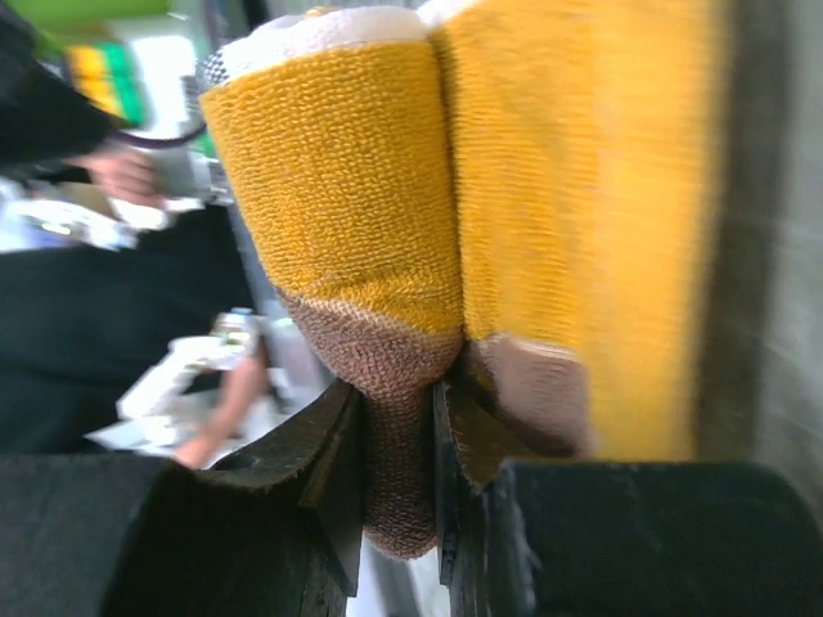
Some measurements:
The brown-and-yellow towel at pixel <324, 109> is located 0.079 metres from the end effector's fingertips.
